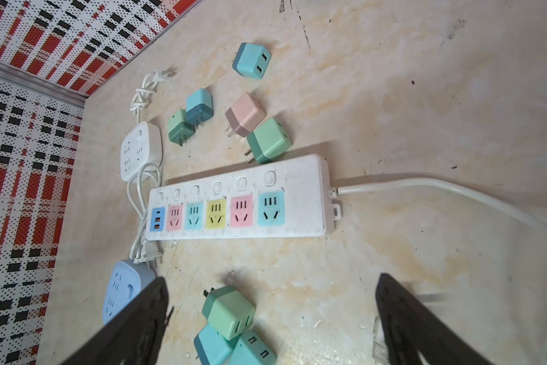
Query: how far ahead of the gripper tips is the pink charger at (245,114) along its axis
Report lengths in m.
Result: 0.241 metres.
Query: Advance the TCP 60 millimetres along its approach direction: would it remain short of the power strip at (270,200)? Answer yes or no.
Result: Yes.
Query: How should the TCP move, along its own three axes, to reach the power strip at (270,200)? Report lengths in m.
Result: Right by 0.004 metres, then down by 0.063 metres, then forward by 0.146 metres.
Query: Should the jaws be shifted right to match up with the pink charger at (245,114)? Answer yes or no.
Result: No.
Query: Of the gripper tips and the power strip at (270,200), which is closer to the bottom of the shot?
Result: The gripper tips.
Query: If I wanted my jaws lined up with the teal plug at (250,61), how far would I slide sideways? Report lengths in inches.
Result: Left by 0.9 inches.
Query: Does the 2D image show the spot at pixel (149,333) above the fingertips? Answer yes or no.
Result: No.
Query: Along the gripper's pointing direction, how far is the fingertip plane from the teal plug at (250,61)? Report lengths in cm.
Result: 29.2 centimetres.
